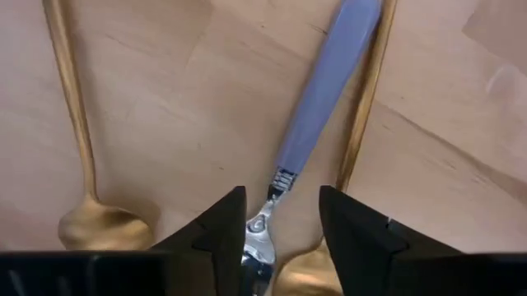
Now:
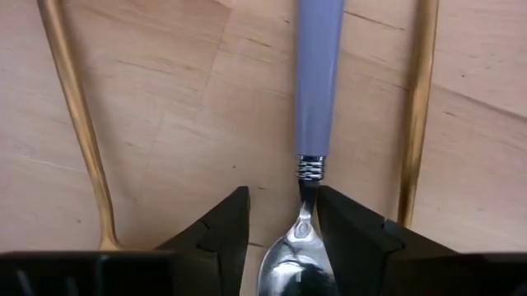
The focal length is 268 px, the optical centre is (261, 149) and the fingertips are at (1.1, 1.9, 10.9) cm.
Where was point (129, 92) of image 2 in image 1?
[113, 66]
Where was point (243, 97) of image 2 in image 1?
[215, 86]
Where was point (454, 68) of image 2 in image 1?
[394, 90]
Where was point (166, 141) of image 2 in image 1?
[142, 115]
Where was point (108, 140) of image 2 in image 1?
[92, 108]
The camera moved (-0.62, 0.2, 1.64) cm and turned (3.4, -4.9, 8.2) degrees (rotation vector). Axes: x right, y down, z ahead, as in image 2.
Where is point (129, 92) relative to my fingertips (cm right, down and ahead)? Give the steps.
Match in image 1: (113, 66)
Lens distortion: small
Without the rotation = (113, 66) rotated by (-3.4, 4.9, -8.2) degrees = (135, 105)
Parallax in y = 105 - 92 = 13 px
Pixels from centre = 105 - 149 = -44 px
Depth = (focal length × move down - pixels from centre × move ahead) / parallax = (268 × 0.2 - (-44) × 1.64) / 13 = (53.6 - (-72.16)) / 13 = 125.76 / 13 = 9.7 cm
Right of the camera = (x - centre x) × depth / focal length = (129 - 261) × 9.7 / 268 = -4.8 cm
Down from the camera = (y - centre y) × depth / focal length = (92 - 149) × 9.7 / 268 = -2.1 cm
From the fingertips = (right, down, depth) - fingertips = (-4.8, -2.1, 9.7) - (1.1, 1.9, 10.9) = (-5.9, -4.0, -1.2) cm
If I closed now, would that point be between the fingertips? no
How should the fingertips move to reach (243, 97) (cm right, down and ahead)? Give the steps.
Match in image 1: (215, 86)
Lens distortion: small
Without the rotation = (215, 86) rotated by (-3.4, 4.9, -8.2) degrees = (231, 109)
Parallax in x = 231 - 243 = -12 px
Pixels from centre = 231 - 261 = -30 px
Depth = (focal length × move right - pixels from centre × move ahead) / parallax = (268 × (-0.62) - (-30) × 1.64) / (-12) = (-166.16 - (-49.2)) / (-12) = -116.96 / (-12) = 9.7 cm
Right of the camera = (x - centre x) × depth / focal length = (243 - 261) × 9.7 / 268 = -0.7 cm
Down from the camera = (y - centre y) × depth / focal length = (97 - 149) × 9.7 / 268 = -1.9 cm
From the fingertips = (right, down, depth) - fingertips = (-0.7, -1.9, 9.7) - (1.1, 1.9, 10.9) = (-1.8, -3.8, -1.2) cm
If I closed now, would that point be between the fingertips? no
